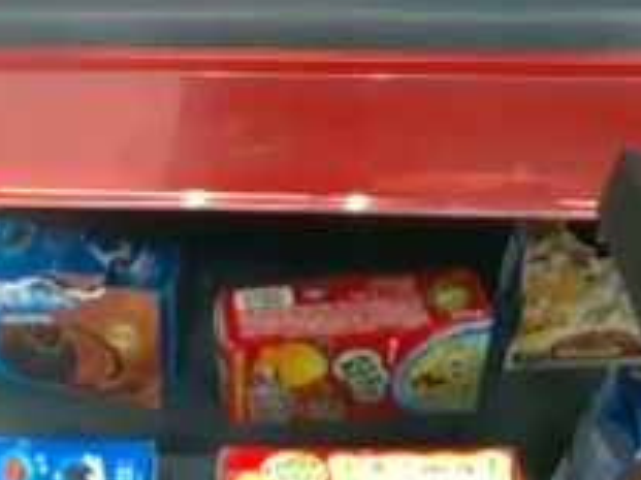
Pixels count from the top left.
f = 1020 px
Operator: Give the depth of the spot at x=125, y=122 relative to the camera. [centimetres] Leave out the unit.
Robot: 24.5
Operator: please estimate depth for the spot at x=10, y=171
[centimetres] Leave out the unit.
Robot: 24.9
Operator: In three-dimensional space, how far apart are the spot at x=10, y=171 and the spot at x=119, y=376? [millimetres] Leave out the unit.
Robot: 392
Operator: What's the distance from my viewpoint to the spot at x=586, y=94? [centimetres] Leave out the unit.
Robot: 24.7
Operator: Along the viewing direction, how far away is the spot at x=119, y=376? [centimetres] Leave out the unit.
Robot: 62.5
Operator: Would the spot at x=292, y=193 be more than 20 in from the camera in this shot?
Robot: nope
